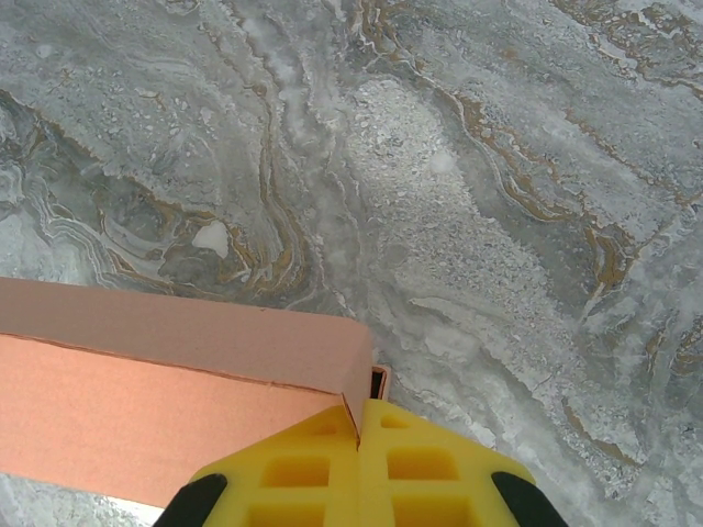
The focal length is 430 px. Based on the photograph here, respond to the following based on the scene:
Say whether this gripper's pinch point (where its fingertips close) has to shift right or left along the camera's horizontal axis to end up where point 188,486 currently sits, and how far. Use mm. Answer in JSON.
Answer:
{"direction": "left", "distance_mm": 25}

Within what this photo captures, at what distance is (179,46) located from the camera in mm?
262

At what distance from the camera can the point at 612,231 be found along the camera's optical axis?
0.676ft

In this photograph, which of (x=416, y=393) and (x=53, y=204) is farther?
(x=53, y=204)

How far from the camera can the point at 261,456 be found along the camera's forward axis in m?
0.07

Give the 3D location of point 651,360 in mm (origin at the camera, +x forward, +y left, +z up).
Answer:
(191, -134, -43)

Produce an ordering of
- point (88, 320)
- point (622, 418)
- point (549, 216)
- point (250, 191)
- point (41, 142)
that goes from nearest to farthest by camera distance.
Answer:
point (88, 320)
point (622, 418)
point (549, 216)
point (250, 191)
point (41, 142)

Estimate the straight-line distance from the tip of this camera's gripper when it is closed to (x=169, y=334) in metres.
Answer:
0.05

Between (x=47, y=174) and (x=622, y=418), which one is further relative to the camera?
(x=47, y=174)

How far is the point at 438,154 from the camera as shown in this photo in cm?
22.6

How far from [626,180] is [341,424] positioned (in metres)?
0.20

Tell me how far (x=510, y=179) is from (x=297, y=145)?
11.5cm

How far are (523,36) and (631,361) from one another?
0.18m

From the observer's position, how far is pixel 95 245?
0.776ft

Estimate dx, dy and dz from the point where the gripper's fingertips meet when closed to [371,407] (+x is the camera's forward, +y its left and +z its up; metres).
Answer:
(-0.006, -0.003, 0.006)

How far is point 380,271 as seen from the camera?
21.5 cm

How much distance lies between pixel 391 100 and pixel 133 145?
0.15 metres

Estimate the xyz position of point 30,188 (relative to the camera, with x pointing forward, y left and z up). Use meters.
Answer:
(0.250, 0.190, 0.045)

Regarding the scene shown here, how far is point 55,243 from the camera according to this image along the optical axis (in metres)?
0.24

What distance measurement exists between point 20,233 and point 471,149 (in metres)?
0.26

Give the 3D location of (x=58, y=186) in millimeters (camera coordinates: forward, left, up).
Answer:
(248, 172, 46)

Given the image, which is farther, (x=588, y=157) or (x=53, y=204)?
(x=53, y=204)

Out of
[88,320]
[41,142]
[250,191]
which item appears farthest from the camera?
[41,142]

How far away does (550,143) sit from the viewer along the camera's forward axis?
0.721 feet

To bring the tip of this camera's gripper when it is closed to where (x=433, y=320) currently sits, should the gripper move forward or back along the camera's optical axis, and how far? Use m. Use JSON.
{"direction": "forward", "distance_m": 0.113}

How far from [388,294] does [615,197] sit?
12.2 cm

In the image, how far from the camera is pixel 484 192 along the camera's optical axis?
0.22m
